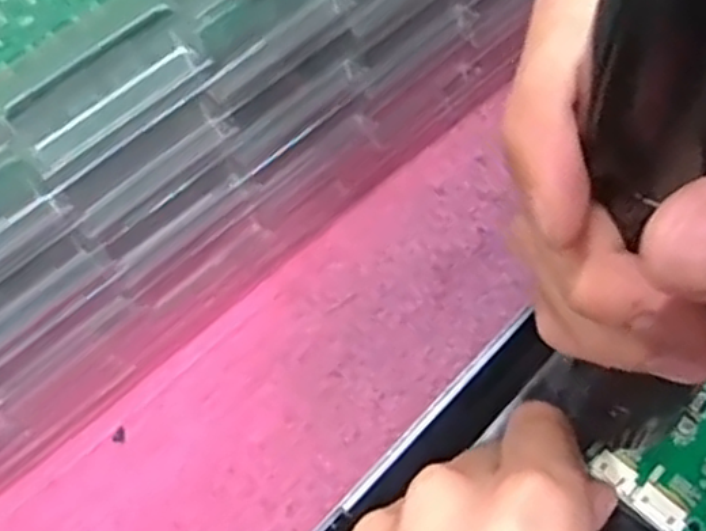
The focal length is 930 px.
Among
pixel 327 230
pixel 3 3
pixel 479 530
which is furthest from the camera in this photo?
pixel 327 230

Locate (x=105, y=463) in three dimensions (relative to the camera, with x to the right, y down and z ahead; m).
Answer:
(-0.079, 0.064, 0.315)

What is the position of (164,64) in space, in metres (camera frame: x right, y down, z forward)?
(-0.050, -0.054, 0.256)

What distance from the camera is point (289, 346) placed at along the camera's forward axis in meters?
0.328

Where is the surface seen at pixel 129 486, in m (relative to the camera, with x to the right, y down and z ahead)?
(-0.071, 0.071, 0.311)

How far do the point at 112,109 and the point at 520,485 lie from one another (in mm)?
143

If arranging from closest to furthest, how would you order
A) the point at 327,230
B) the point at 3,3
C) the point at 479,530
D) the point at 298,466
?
the point at 479,530 → the point at 3,3 → the point at 298,466 → the point at 327,230

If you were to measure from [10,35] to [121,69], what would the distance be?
0.031 m

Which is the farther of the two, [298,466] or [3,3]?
[298,466]

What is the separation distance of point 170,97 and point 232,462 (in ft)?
0.403

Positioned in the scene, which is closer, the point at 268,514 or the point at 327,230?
the point at 268,514

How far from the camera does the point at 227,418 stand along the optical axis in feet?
1.047

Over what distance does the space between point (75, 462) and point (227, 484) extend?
0.051 m

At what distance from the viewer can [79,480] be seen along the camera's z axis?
31.5 cm

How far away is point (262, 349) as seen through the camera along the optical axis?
0.327m

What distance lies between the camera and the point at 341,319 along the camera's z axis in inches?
13.07

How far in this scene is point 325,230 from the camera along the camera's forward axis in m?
0.347

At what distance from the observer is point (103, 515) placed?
307mm

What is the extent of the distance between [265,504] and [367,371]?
0.179 feet

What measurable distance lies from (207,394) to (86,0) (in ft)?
0.429

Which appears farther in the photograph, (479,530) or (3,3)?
(3,3)

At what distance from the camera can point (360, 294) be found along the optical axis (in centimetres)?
33.7

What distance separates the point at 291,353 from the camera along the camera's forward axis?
0.327m
